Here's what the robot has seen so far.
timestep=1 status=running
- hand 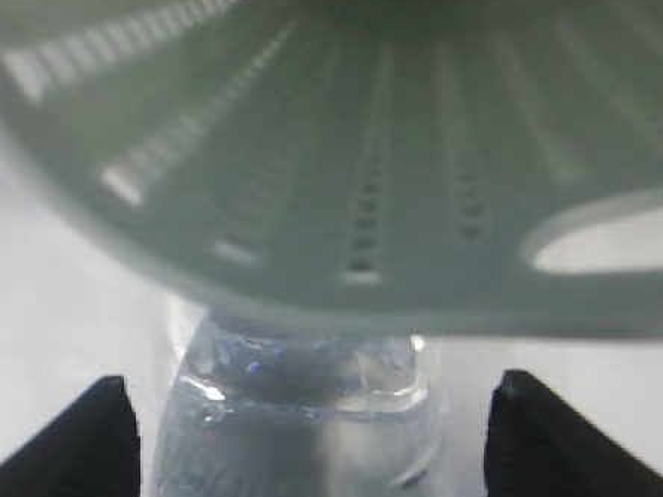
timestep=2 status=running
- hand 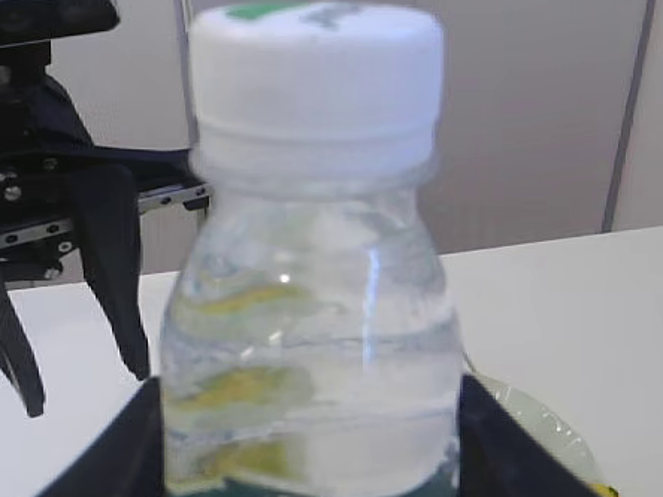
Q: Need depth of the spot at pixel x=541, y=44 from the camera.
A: Roughly 136.1 centimetres
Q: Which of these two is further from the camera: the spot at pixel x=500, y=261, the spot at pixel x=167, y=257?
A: The spot at pixel x=167, y=257
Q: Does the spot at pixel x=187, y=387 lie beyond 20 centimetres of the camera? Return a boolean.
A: False
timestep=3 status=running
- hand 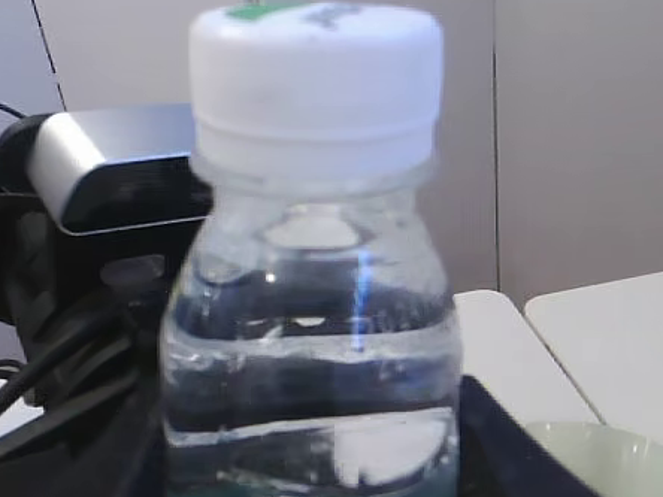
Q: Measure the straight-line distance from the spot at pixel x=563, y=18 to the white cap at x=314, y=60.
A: Roughly 131.2 centimetres
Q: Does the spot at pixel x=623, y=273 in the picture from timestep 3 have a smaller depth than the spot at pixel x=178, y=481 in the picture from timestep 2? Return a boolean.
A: False
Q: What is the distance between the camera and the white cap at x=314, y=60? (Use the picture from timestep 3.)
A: Roughly 8.1 centimetres
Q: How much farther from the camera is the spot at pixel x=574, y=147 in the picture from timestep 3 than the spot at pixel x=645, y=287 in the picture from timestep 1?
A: 123.6 centimetres
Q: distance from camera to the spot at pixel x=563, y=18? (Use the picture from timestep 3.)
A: Roughly 127.3 centimetres
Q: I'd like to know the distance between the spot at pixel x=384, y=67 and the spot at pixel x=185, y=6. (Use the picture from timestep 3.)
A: Roughly 120.1 centimetres
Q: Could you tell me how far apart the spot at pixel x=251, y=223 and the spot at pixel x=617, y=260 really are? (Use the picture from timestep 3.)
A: Roughly 154.1 centimetres
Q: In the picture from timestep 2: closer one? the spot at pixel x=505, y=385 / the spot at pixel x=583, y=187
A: The spot at pixel x=505, y=385
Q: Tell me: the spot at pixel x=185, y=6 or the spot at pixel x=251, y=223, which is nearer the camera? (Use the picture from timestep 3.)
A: The spot at pixel x=251, y=223
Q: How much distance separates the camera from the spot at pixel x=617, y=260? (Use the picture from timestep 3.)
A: Roughly 151.2 centimetres
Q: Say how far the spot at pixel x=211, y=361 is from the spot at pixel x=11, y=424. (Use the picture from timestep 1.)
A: Roughly 5.7 centimetres
